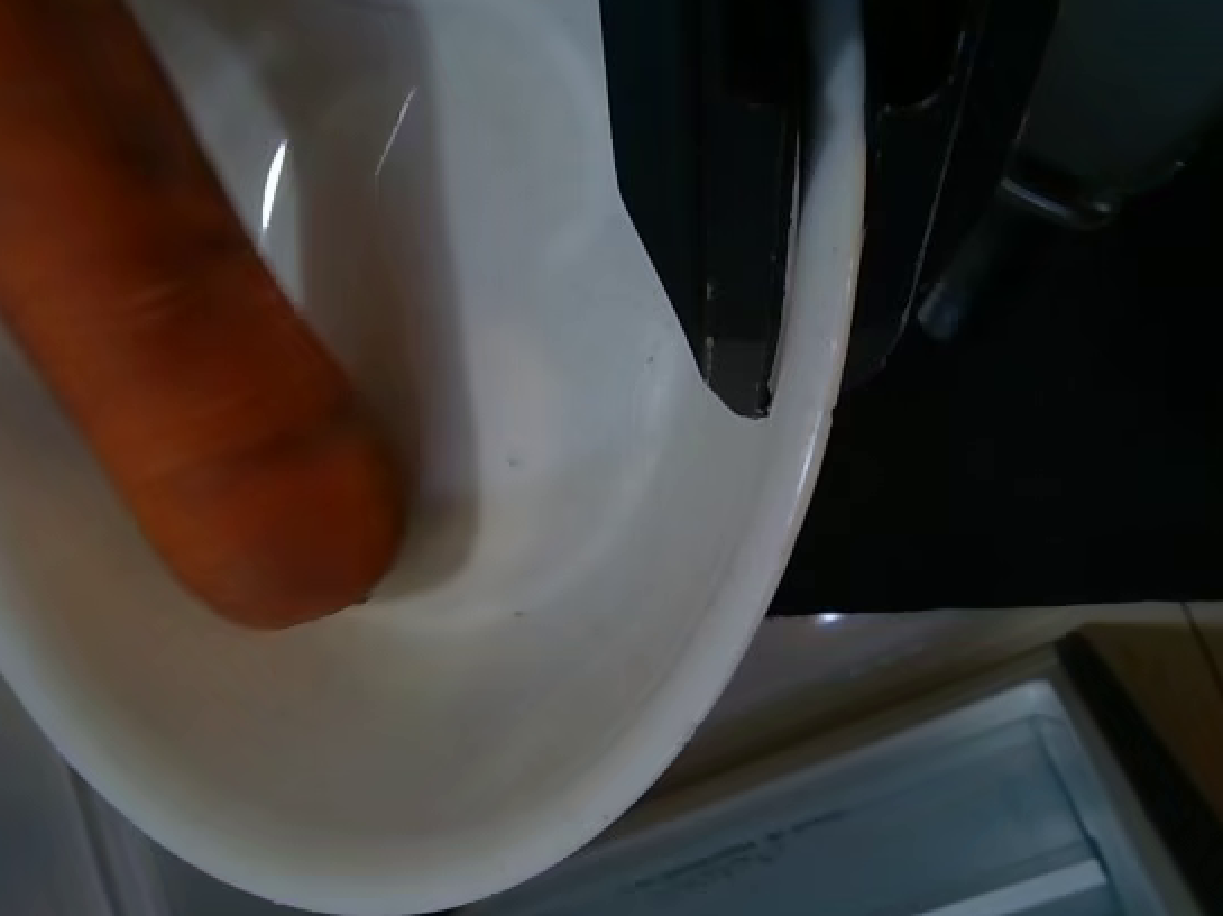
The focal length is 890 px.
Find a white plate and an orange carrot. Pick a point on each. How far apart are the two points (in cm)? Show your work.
White plate: at (553, 636), depth ≈ 12.6 cm
Orange carrot: at (191, 385), depth ≈ 12.2 cm
Difference across the image ≈ 6.1 cm
Depth difference = 12.6 - 12.2 = 0.4 cm
Distance = √(difference across the image² + depth difference²) = √(6.1² + 0.4²) = 6.1 cm
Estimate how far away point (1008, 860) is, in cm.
42.8
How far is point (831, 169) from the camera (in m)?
0.07
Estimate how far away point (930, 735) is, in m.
0.60
